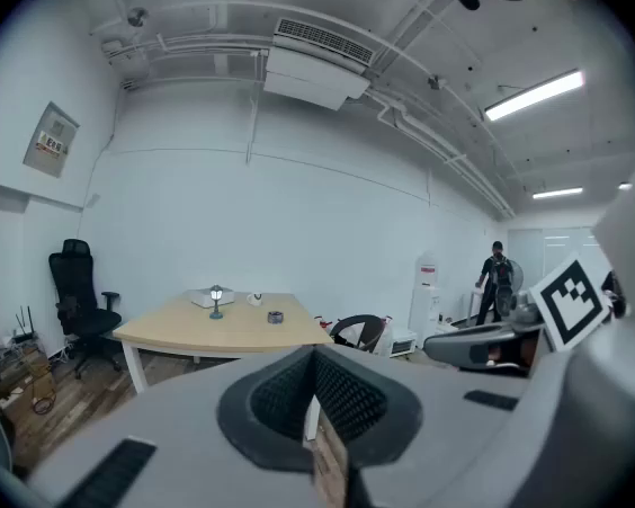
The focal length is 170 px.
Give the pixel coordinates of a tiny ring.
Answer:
(275, 318)

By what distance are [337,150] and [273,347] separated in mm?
2062

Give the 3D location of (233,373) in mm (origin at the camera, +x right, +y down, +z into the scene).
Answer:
(-38, 55, 63)

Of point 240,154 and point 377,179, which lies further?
point 377,179

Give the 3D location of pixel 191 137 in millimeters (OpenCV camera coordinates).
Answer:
(-1253, -1189, 1277)

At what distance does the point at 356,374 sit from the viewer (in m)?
0.068

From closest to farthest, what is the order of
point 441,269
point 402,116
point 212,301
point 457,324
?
point 212,301 < point 402,116 < point 441,269 < point 457,324

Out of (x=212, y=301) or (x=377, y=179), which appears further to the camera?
(x=377, y=179)

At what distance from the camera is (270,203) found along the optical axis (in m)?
1.572

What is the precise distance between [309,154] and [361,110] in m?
1.246

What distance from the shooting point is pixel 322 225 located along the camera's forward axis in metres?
1.752

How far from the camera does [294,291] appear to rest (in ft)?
5.429

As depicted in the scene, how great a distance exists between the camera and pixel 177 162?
1.244 m

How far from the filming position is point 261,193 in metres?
1.540

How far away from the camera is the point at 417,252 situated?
7.490 ft

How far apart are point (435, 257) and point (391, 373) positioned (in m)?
2.601

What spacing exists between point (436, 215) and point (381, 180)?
1.252 metres

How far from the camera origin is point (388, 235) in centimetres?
207.6
